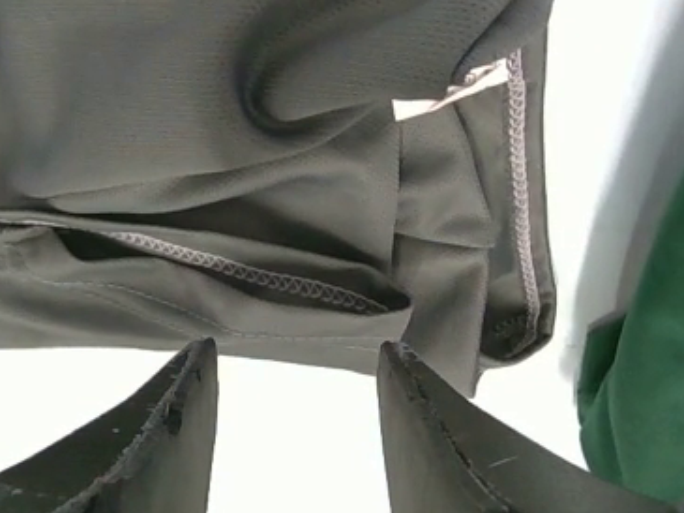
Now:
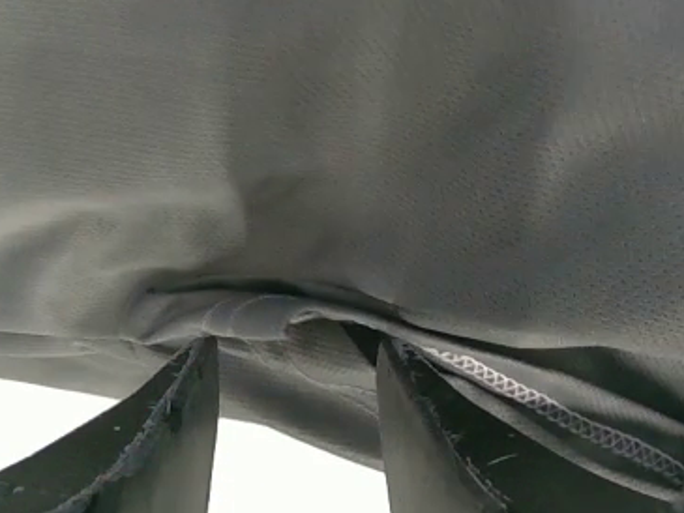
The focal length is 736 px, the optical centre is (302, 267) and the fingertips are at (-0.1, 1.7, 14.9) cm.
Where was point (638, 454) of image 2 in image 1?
[323, 293]
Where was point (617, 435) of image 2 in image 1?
[298, 280]
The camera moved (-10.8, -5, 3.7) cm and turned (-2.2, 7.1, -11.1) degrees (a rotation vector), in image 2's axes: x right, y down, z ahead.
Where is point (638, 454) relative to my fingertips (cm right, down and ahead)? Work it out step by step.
Same point in image 1: (323, 293)
Lens distortion: small
With the camera's turn undone = (323, 293) rotated by (2.2, -7.1, 11.1) degrees = (229, 260)
Shift in x = 229 - 638 = -409 px
Pixels from centre = 229 - 302 = -73 px
Depth = (focal length * move right - pixels from centre * move ahead) / shift = (736 * (-10.8) - (-73) * 3.7) / (-409) = (-7948.8 - (-270.1)) / (-409) = -7678.7 / (-409) = 18.8 cm
Right of the camera = (x - centre x) * depth / focal length = (638 - 302) * 18.8 / 736 = 8.6 cm
Down from the camera = (y - centre y) * depth / focal length = (454 - 267) * 18.8 / 736 = 4.8 cm
From the fingertips = (right, down, depth) - fingertips = (8.6, 4.8, 18.8) - (-0.1, 1.7, 14.9) = (8.7, 3.1, 3.9) cm
Between the fingers? no
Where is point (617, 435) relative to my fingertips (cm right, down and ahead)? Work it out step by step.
Same point in image 1: (298, 280)
Lens distortion: small
With the camera's turn undone = (298, 280) rotated by (2.2, -7.1, 11.1) degrees = (207, 242)
Shift in x = 207 - 617 = -410 px
Pixels from centre = 207 - 302 = -95 px
Depth = (focal length * move right - pixels from centre * move ahead) / shift = (736 * (-10.8) - (-95) * 3.7) / (-410) = (-7948.8 - (-351.5)) / (-410) = -7597.3 / (-410) = 18.5 cm
Right of the camera = (x - centre x) * depth / focal length = (617 - 302) * 18.5 / 736 = 7.9 cm
Down from the camera = (y - centre y) * depth / focal length = (435 - 267) * 18.5 / 736 = 4.2 cm
From the fingertips = (right, down, depth) - fingertips = (7.9, 4.2, 18.5) - (-0.1, 1.7, 14.9) = (8.0, 2.5, 3.6) cm
Between the fingers? no
